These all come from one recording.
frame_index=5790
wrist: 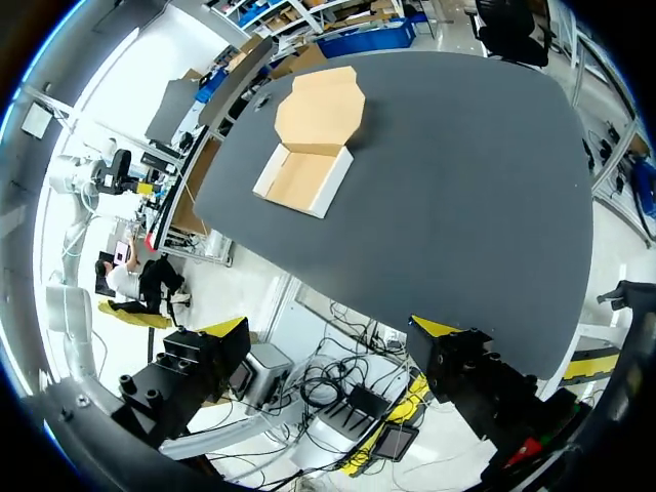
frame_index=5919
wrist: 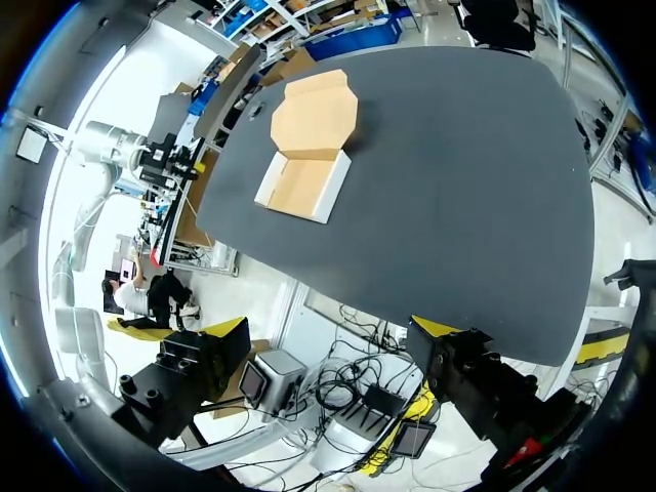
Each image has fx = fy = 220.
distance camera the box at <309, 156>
Depth: 46.0 cm.

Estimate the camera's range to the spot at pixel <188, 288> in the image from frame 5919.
Approximately 224.0 cm.

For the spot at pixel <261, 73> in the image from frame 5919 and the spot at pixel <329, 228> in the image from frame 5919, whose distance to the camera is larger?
The farther one is the spot at pixel <261, 73> in the image from frame 5919.

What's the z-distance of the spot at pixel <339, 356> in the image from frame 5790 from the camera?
Approximately 98.9 cm.

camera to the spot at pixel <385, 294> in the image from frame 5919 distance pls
I'd estimate 31.8 cm.

